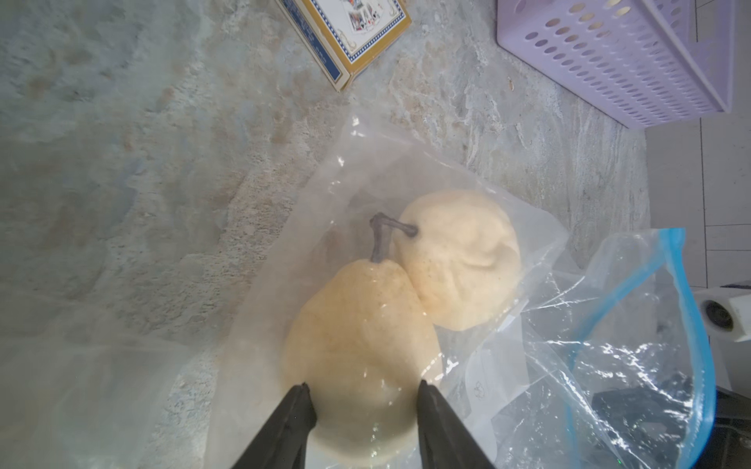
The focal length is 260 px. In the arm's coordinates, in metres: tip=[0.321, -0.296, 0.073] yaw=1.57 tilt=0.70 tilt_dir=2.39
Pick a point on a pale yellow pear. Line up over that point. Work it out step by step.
Pale yellow pear: at (357, 345)
Spot straight below the gripper: (365, 393)
Error right in the image: about -0.006 m
Error up in the image: about 0.019 m
Image right, in the arm's axes = (cos(yaw), sin(yaw)) = (cos(1.57), sin(1.57)) = (0.001, 1.000)
Image up, in the arm's axes = (-sin(yaw), cos(yaw)) = (-1.000, 0.001)
Move = error right * image right + error up * image up = -0.006 * (0.001, 1.000) + 0.019 * (-1.000, 0.001) = (-0.019, -0.006) m
Target = tip + move = (0.321, -0.296) + (-0.019, -0.006) = (0.302, -0.302) m
Length of the move = sqrt((-0.019)^2 + (-0.006)^2) = 0.01992 m
Lined up before the move (within 0.02 m)? 0.01992 < 0.02, so yes
